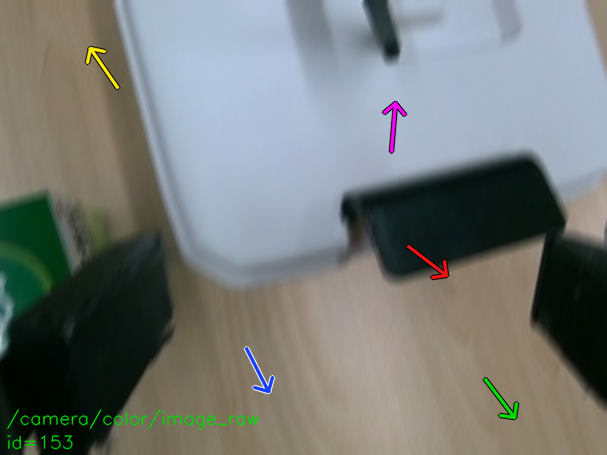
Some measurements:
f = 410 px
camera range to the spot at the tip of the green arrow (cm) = 28.9
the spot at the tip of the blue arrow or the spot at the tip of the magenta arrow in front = spot at the tip of the magenta arrow
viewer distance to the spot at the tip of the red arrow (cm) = 29.2
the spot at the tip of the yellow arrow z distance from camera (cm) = 27.5
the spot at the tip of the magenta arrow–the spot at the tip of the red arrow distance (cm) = 18.2
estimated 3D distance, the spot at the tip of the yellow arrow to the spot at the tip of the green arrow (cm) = 38.8
